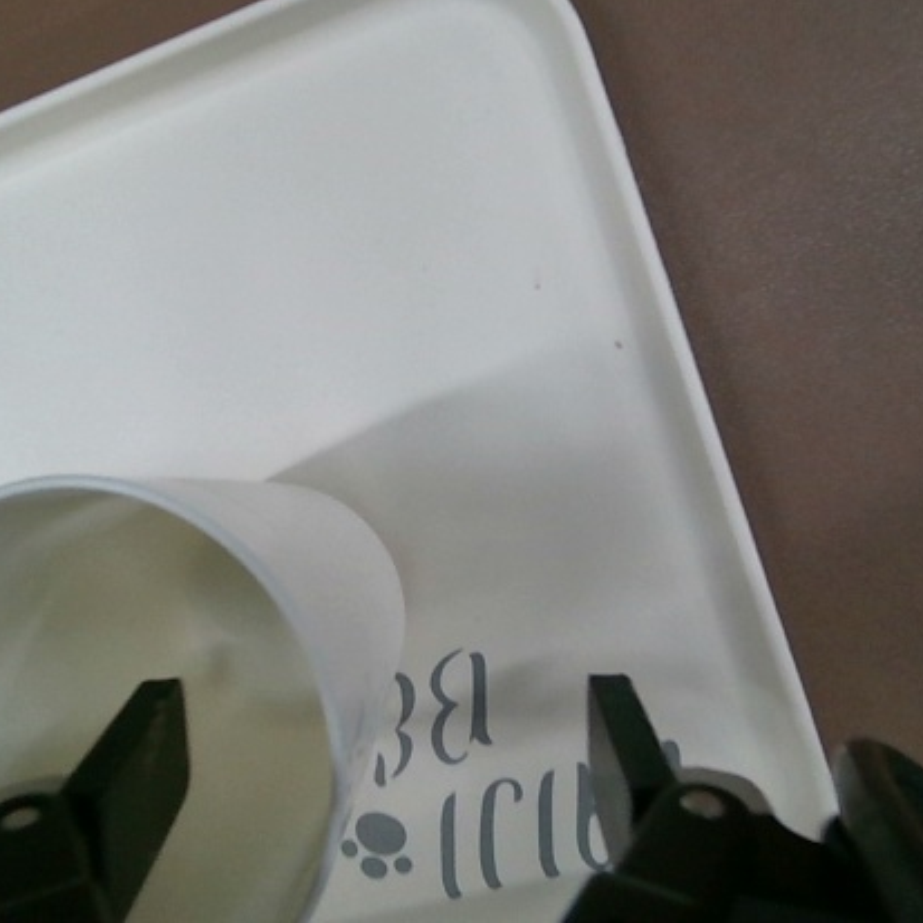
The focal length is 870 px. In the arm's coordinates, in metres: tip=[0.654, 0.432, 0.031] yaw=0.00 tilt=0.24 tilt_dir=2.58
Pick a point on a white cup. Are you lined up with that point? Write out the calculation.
White cup: pixel (56, 593)
Spot straight below the gripper: (384, 705)
Gap right in the picture ≈ -0.060 m
Gap up in the picture ≈ 0.022 m
Picture right, in the arm's axes = (cos(yaw), sin(yaw)) = (cos(0.00), sin(0.00)) = (1.000, 0.000)
Picture up, in the arm's axes = (-sin(yaw), cos(yaw)) = (0.000, 1.000)
Move = gap right × picture right + gap up × picture up = -0.060 × (1.000, 0.000) + 0.022 × (0.000, 1.000) = (-0.060, 0.022) m
New position = tip + move = (0.654, 0.432) + (-0.060, 0.022) = (0.594, 0.454) m
Distance to move = √((-0.060)² + 0.022²) = 0.064 m
Lined up (within 0.02 m)? 0.064 ≥ 0.02, so no
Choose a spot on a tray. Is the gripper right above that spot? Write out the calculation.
Tray: pixel (325, 242)
Spot straight below the gripper: (384, 705)
Gap right in the picture ≈ -0.020 m
Gap up in the picture ≈ 0.093 m
Picture right, in the arm's axes = (cos(yaw), sin(yaw)) = (cos(0.00), sin(0.00)) = (1.000, 0.000)
Picture up, in the arm's axes = (-sin(yaw), cos(yaw)) = (0.000, 1.000)
Move = gap right × picture right + gap up × picture up = -0.020 × (1.000, 0.000) + 0.093 × (0.000, 1.000) = (-0.020, 0.093) m
New position = tip + move = (0.654, 0.432) + (-0.020, 0.093) = (0.634, 0.525) m
Distance to move = √((-0.020)² + 0.093²) = 0.095 m
Lined up (within 0.02 m)? 0.095 ≥ 0.02, so no
